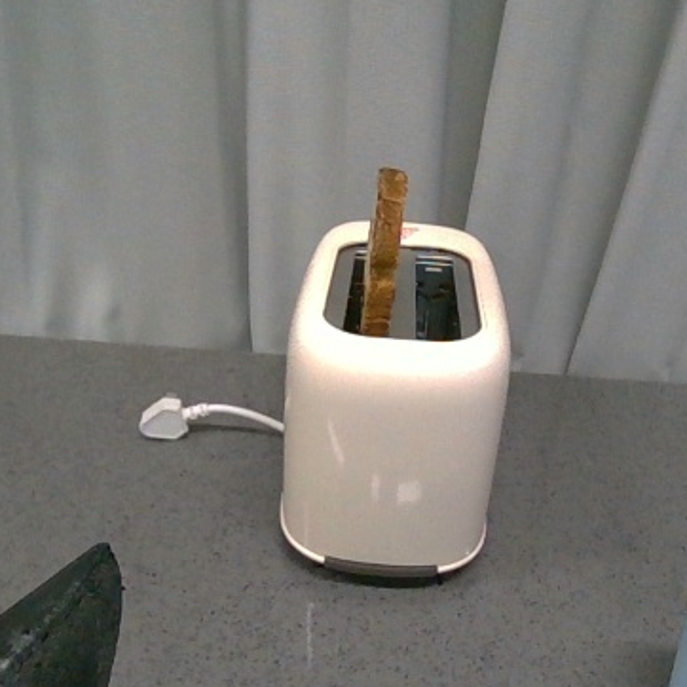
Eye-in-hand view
Is the cream two-slot toaster @ (393, 418) less than 20 centimetres from the gripper's fingertips? Answer in JSON. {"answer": false}
